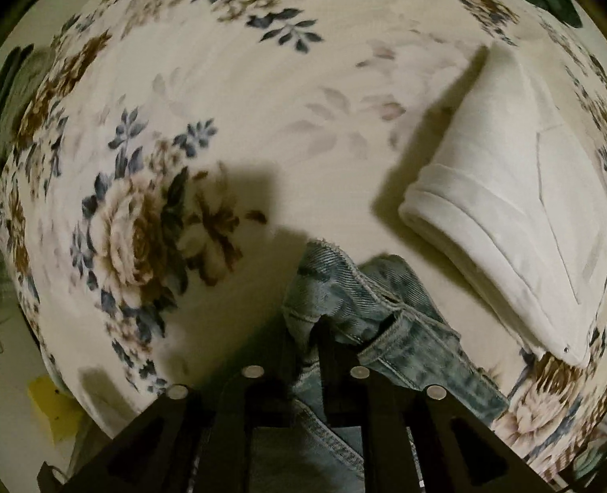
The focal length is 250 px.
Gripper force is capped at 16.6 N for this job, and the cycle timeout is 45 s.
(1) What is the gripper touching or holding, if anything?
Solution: Blue denim garment
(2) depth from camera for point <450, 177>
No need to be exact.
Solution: Approx. 12 cm.
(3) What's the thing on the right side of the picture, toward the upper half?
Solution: It's a folded white garment.
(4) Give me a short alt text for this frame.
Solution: Gripper over clothes on floral fabric
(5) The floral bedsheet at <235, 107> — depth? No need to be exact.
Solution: Approx. 17 cm.
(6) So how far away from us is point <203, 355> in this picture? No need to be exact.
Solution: Approx. 17 cm.
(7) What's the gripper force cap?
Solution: The gripper force is capped at 16.6 N.
